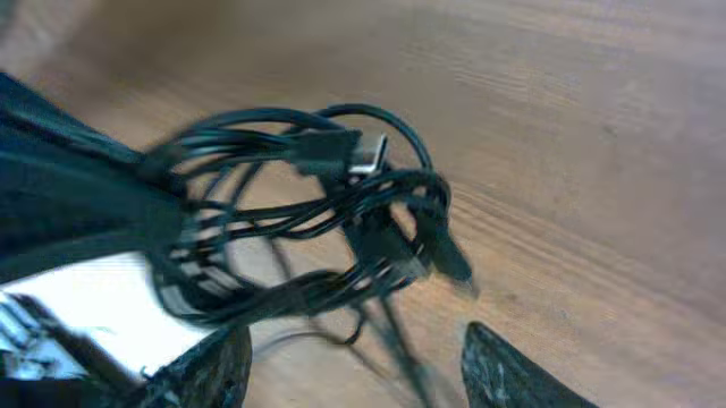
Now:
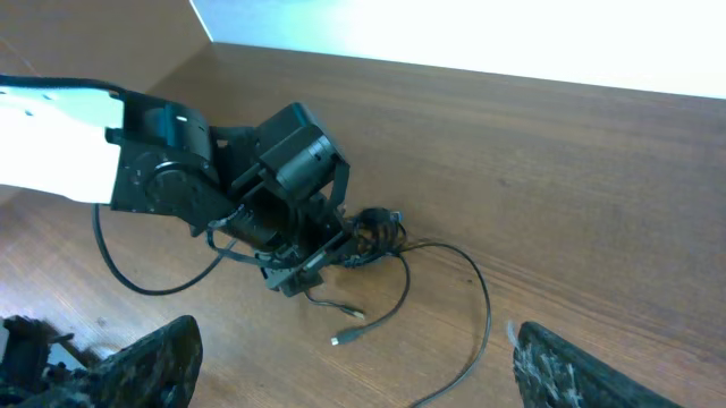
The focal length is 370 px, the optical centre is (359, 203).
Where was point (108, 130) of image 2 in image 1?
moved
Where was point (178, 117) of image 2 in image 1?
moved
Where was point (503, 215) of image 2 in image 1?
[607, 181]
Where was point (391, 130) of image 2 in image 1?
[445, 47]
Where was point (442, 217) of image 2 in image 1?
[521, 179]
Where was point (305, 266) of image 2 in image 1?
moved
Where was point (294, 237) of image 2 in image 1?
moved
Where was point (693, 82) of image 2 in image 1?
out of view
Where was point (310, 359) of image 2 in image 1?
[351, 369]
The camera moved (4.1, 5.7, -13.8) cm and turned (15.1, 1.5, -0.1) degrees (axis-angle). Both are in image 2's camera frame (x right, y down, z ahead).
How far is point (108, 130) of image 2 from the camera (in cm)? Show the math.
Match in image 1: it moved, so can't triangulate
Depth by eye: about 20.8 cm
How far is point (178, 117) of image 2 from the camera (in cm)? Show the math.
Match in image 1: it moved, so can't triangulate
Depth by eye: about 25.0 cm
